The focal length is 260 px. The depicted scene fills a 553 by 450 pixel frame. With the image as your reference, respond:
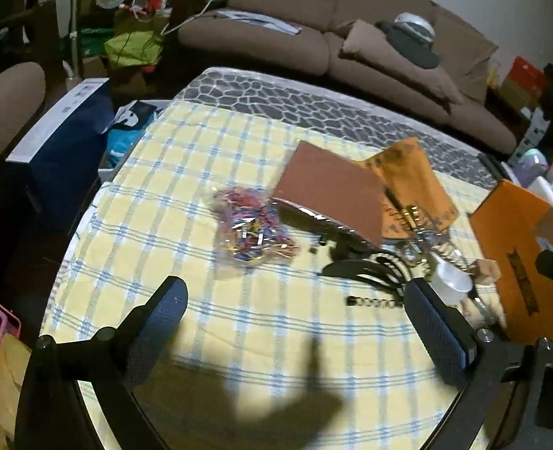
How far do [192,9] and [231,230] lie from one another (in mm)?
1031

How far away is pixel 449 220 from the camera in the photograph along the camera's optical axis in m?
0.28

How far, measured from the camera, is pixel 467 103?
1.03 metres

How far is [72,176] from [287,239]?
2.222ft

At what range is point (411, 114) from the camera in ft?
3.01

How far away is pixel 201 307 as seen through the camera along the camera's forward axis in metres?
0.18

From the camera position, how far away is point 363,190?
0.27 meters

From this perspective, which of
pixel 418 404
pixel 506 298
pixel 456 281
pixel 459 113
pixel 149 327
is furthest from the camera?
pixel 459 113

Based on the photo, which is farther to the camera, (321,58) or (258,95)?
(321,58)

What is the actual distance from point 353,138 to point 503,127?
1.39 m

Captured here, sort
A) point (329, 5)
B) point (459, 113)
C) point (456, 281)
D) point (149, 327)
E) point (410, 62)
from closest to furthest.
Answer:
point (149, 327)
point (456, 281)
point (410, 62)
point (459, 113)
point (329, 5)

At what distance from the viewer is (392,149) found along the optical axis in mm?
296

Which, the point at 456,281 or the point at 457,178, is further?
the point at 457,178

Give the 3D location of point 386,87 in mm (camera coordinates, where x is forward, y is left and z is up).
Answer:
(834, -422, 527)

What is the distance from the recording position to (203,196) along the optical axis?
24.6 centimetres

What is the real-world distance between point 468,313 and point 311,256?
203mm

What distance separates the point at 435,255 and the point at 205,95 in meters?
0.40

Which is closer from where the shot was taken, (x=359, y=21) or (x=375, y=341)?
(x=375, y=341)

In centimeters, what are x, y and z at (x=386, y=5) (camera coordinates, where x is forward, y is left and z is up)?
(97.8, -61.0, 123.8)

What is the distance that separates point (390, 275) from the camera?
22.4 cm

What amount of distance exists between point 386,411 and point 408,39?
114.9 centimetres

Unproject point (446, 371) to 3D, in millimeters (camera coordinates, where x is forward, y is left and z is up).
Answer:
(63, -55, -51)

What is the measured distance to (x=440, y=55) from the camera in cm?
107.2
